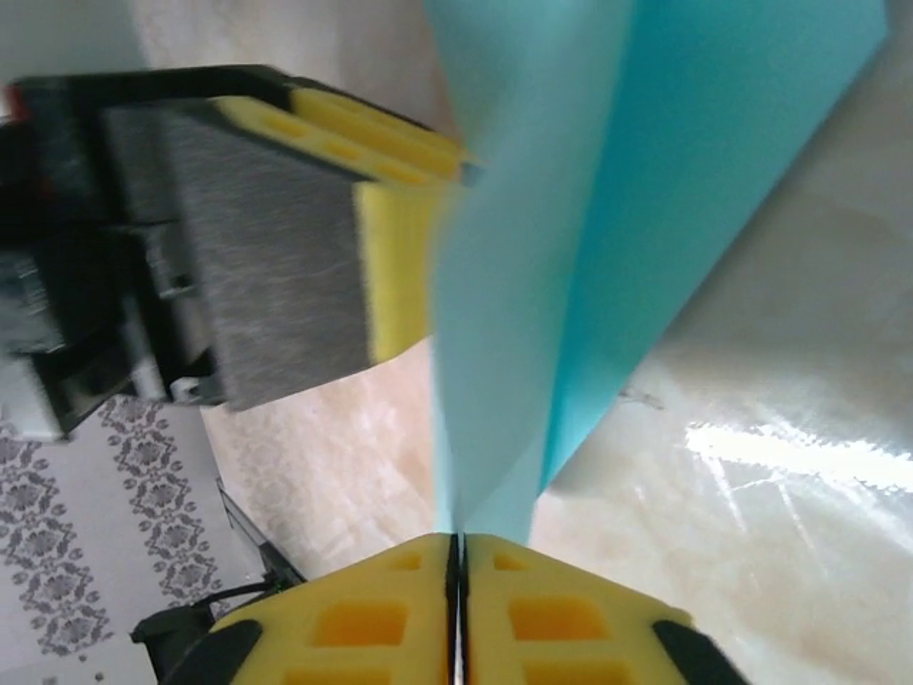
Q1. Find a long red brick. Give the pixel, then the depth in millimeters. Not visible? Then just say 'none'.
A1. none

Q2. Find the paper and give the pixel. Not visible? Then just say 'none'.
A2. column 571, row 214

